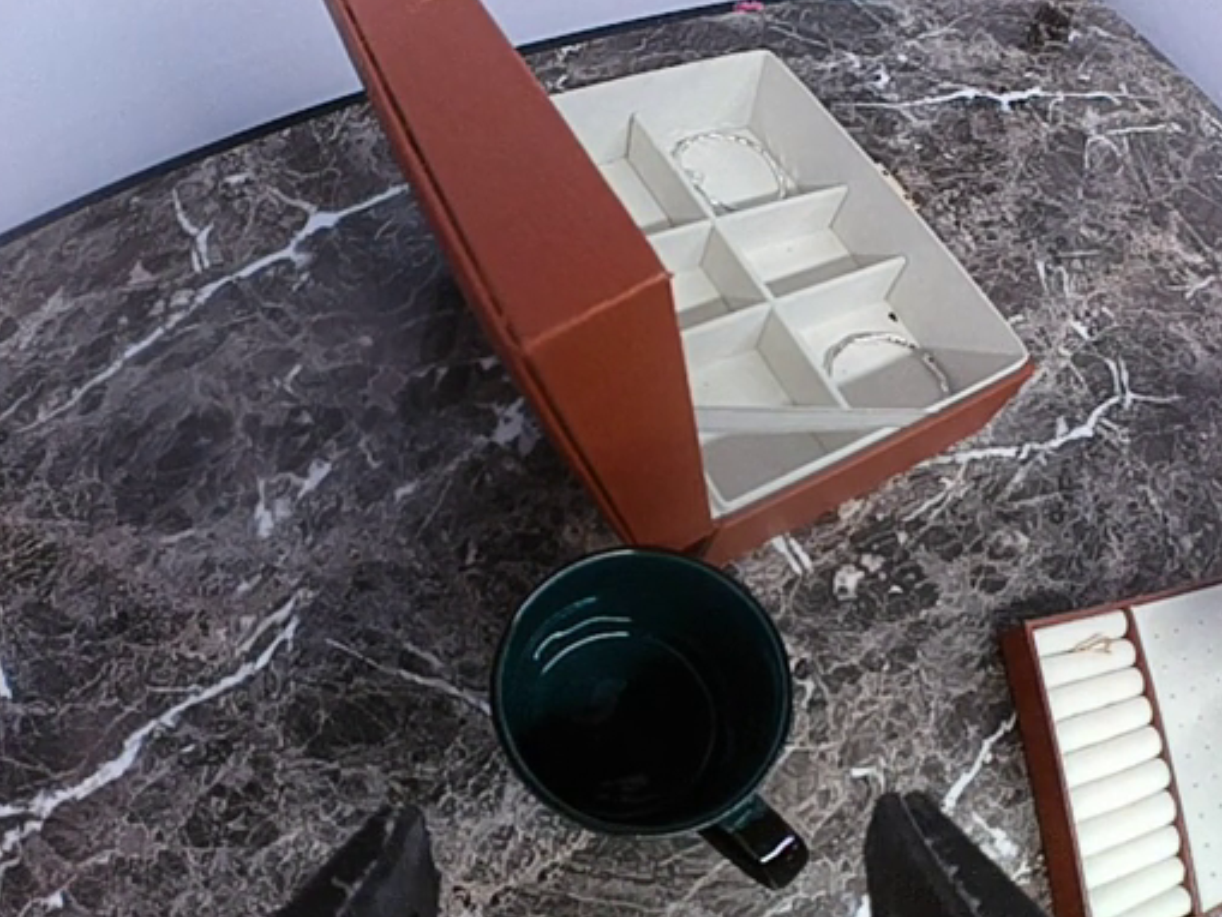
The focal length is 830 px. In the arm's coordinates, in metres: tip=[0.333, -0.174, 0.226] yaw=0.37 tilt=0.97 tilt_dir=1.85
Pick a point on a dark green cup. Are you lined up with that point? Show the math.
Dark green cup: pixel (642, 704)
Going straight down, the gripper lands at: (576, 855)
Error right in the picture ~ 0.024 m
Error up in the picture ~ 0.058 m
Picture right, in the arm's axes = (cos(yaw), sin(yaw)) = (cos(0.37), sin(0.37)) = (0.932, 0.362)
Picture up, in the arm's axes = (-sin(yaw), cos(yaw)) = (-0.362, 0.932)
Move = error right * picture right + error up * picture up = 0.024 * (0.932, 0.362) + 0.058 * (-0.362, 0.932) = (0.001, 0.063) m
Goal = tip + move = (0.333, -0.174) + (0.001, 0.063) = (0.334, -0.111) m
Distance to move = sqrt(0.001**2 + 0.063**2) = 0.063 m
Lined up (within 0.02 m)? 0.063 >= 0.02, so no
